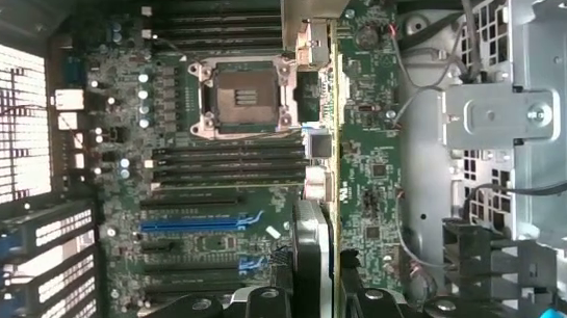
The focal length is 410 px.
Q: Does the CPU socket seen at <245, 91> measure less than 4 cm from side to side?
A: no
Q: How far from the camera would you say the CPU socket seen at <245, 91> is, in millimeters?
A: 380
